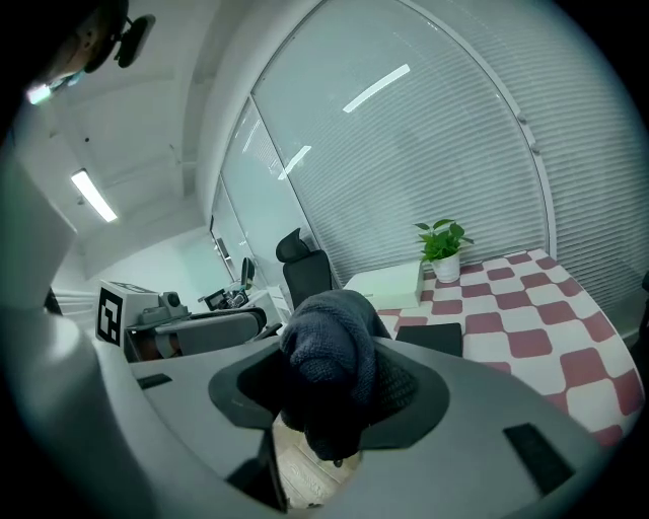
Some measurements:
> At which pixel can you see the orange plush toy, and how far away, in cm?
I don't see the orange plush toy anywhere in the frame.
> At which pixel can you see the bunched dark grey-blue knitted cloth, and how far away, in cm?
(328, 366), 7 cm
